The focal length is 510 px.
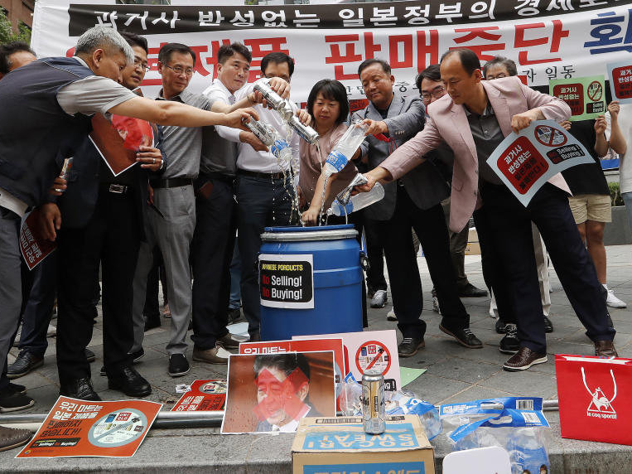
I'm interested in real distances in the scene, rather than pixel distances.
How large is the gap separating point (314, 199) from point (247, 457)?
158 centimetres

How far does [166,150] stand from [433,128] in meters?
1.64

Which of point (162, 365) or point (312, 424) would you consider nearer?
point (312, 424)

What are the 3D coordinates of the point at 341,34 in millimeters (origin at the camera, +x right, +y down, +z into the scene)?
(240, -1923, 4882)

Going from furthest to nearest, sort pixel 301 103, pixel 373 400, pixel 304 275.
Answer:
1. pixel 301 103
2. pixel 304 275
3. pixel 373 400

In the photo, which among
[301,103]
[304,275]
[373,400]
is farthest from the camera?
[301,103]

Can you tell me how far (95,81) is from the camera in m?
2.06

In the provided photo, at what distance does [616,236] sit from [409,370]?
9.70 m

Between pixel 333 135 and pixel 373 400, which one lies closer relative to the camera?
pixel 373 400

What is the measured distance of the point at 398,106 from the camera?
11.5 feet

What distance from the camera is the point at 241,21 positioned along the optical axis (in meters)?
4.83

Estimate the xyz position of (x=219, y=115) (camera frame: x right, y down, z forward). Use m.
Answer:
(-0.45, -0.56, 2.36)

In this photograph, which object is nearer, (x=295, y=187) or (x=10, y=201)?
(x=10, y=201)

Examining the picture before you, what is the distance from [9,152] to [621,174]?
15.6ft

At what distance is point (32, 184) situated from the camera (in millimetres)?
2096

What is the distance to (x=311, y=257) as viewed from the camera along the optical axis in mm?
2554

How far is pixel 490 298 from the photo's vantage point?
4.84 metres

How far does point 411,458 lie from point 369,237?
372 centimetres

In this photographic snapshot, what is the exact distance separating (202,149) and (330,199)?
895 millimetres

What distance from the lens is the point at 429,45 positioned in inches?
192

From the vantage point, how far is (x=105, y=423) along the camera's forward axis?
85.7 inches

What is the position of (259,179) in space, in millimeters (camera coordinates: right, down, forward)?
(-376, -383, 3386)

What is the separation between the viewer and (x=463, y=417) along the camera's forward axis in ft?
6.51
